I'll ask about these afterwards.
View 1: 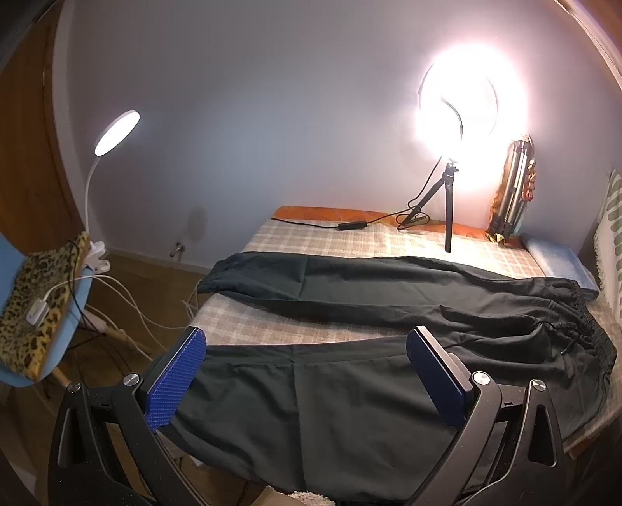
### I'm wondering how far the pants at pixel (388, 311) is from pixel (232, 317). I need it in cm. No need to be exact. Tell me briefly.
22 cm or so.

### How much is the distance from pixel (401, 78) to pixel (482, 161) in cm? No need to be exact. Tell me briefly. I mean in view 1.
Estimated: 29 cm.

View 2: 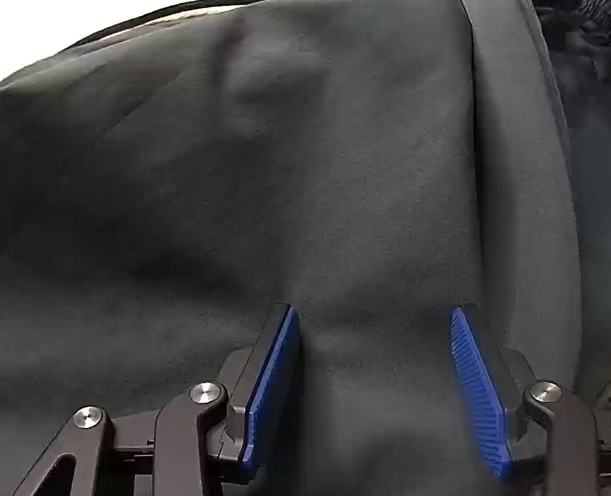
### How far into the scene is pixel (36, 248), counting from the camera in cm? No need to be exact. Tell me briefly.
I'd say 11 cm.

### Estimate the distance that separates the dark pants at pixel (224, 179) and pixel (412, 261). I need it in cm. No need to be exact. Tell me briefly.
Best guess: 6 cm.

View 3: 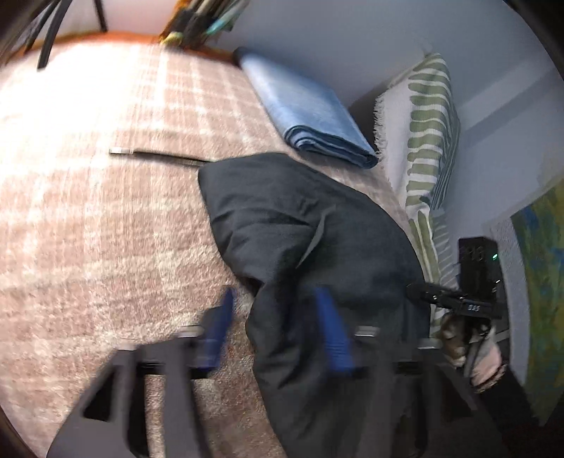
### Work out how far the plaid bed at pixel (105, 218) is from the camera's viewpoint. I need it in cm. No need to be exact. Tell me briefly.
Somewhere near 10 cm.

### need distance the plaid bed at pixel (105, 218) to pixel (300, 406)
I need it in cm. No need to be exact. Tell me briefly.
Around 17 cm.

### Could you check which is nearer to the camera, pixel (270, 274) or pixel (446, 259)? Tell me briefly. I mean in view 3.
I'd say pixel (270, 274).

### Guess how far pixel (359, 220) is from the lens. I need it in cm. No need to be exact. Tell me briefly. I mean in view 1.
That's 58 cm.

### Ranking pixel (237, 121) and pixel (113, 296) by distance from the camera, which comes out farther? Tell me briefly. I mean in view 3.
The farther one is pixel (237, 121).

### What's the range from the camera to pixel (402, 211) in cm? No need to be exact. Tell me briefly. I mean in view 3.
Pixel (402, 211) sits about 48 cm away.

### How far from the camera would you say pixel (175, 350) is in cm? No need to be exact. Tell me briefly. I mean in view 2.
Estimated at 11 cm.

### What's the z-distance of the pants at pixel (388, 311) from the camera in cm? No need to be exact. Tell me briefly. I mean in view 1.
It's about 31 cm away.

